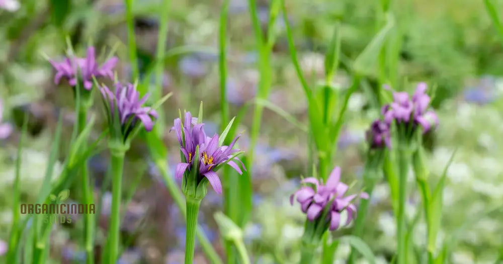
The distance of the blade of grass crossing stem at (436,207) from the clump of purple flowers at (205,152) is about 22.7 centimetres.
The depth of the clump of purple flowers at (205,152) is 51.9 centimetres.
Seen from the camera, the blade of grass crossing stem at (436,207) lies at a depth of 65.9 centimetres.
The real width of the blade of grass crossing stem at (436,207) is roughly 1.0 centimetres.
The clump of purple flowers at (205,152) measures 4.5 centimetres across.
